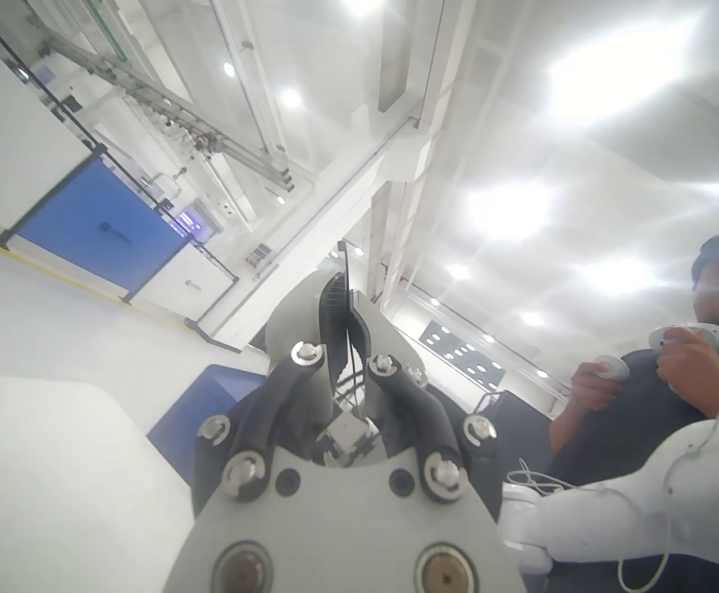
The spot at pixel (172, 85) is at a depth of 4.39 meters.
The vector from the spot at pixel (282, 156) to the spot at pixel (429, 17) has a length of 3.05 meters.
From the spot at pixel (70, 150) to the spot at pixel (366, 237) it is 5.56 meters.
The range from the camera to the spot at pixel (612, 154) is 2.98 meters.
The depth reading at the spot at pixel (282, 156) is 4.92 meters.
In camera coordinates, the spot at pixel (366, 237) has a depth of 6.88 meters.
